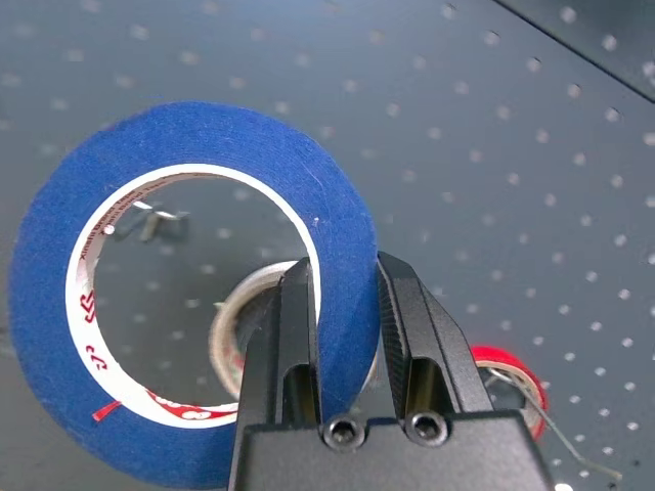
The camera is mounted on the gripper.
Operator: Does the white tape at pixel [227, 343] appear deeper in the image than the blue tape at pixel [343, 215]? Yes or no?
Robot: yes
